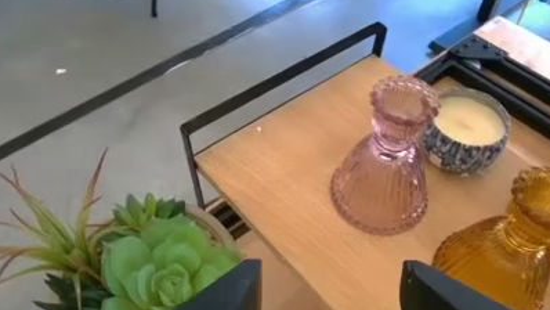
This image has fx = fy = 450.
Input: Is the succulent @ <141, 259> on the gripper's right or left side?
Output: Left.
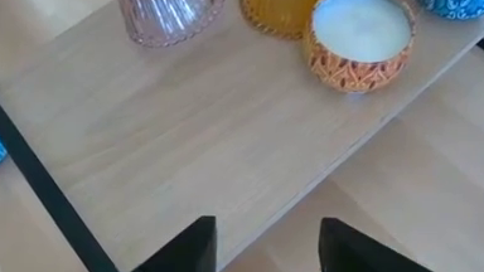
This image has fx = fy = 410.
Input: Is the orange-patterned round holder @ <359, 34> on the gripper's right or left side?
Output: Right.
